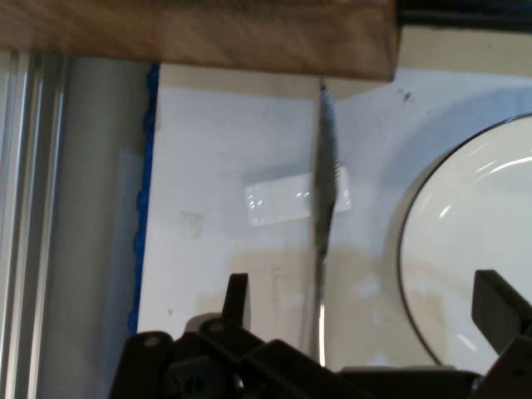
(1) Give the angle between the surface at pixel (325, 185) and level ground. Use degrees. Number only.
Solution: 10
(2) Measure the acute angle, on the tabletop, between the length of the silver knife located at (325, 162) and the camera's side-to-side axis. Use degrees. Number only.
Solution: 88
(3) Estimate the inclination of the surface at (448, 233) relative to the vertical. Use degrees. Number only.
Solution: 65
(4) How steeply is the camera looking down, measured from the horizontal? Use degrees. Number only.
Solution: 73
